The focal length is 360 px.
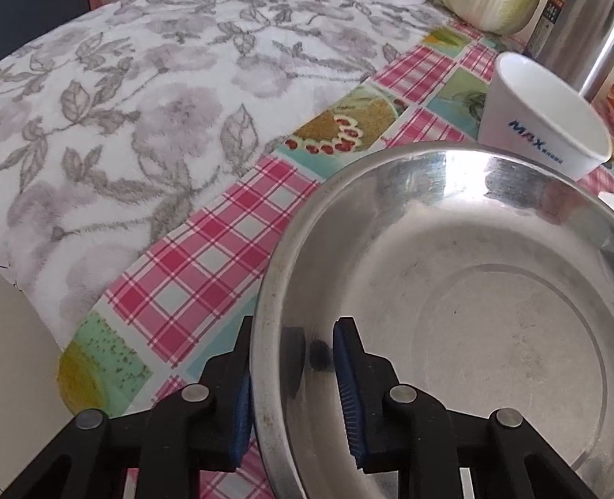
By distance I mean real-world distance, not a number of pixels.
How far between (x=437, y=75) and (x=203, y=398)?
12.97 inches

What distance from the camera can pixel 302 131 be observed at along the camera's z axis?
0.22 m

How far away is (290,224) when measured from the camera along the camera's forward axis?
0.416ft

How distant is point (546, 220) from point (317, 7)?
1.101ft

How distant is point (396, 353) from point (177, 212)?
0.412 feet

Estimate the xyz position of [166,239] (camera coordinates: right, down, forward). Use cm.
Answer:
(-6.8, -0.5, 16.2)

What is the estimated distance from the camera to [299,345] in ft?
0.39

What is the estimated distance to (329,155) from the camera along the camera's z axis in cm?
20.9

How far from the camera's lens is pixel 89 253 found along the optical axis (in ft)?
0.50

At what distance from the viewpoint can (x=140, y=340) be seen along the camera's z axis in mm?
136

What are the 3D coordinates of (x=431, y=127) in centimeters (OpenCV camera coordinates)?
(9.4, -9.0, 24.3)

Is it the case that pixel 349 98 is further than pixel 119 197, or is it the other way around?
pixel 349 98

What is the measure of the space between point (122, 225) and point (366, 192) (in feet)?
0.40

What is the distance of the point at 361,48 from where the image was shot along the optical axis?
29.3cm

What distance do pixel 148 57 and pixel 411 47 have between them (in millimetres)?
259

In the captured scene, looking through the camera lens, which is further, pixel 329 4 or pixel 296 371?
pixel 329 4

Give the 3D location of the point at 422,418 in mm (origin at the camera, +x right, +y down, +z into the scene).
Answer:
(26, 37, 69)

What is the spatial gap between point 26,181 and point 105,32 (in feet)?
0.68

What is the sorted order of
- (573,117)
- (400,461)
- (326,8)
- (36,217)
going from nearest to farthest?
1. (400,461)
2. (36,217)
3. (573,117)
4. (326,8)

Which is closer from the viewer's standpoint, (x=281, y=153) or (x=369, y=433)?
(x=369, y=433)

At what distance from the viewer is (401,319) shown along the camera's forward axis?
146 mm

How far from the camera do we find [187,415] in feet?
0.23

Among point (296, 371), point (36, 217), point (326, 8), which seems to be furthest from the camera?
point (326, 8)
